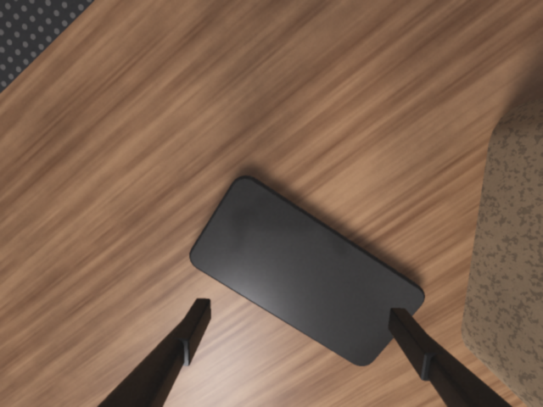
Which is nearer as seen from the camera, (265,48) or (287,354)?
(265,48)

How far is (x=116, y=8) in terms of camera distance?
131 millimetres

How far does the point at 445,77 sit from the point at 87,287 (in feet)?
0.881

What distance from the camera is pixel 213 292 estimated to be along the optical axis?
0.158 metres

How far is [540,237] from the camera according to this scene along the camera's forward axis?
0.361 feet

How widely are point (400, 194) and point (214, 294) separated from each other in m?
0.141

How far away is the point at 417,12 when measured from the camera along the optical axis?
12.7cm

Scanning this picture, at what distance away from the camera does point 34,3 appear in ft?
2.881

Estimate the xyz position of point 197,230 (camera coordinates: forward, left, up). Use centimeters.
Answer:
(15.1, 5.0, -1.8)

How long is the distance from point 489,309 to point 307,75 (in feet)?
0.580

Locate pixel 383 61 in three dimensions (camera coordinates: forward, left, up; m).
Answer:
(0.131, -0.065, 0.082)

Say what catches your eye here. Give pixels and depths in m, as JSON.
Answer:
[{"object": "phone", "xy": [303, 271], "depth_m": 0.145}]

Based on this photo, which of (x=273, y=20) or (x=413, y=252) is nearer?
(x=273, y=20)

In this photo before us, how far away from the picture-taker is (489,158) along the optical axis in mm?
136

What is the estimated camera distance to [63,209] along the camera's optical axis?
0.152 metres

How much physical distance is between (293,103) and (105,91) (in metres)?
0.115

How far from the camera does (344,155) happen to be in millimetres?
141
